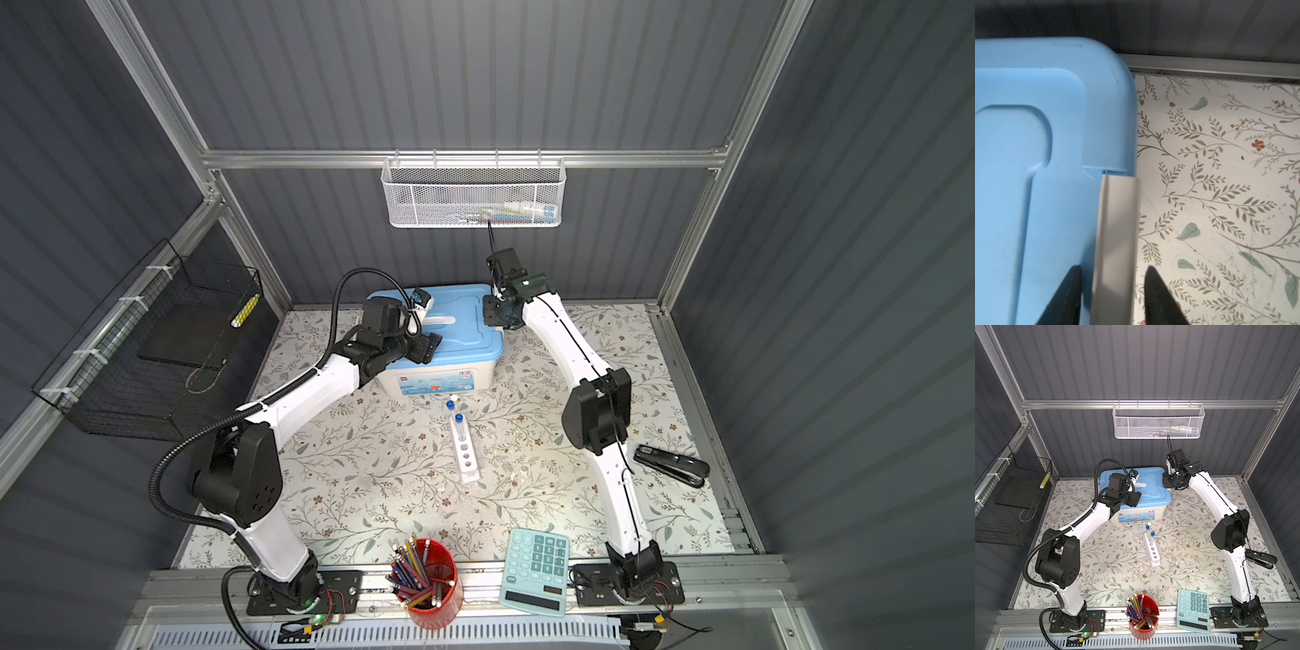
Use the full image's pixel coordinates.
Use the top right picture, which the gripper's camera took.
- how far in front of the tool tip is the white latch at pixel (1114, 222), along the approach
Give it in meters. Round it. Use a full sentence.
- Moving straight along its axis, the tool tip reaches the level of the white latch at pixel (1114, 222) after 0.01 m.
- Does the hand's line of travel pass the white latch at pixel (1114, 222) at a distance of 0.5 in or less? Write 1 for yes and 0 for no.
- 0
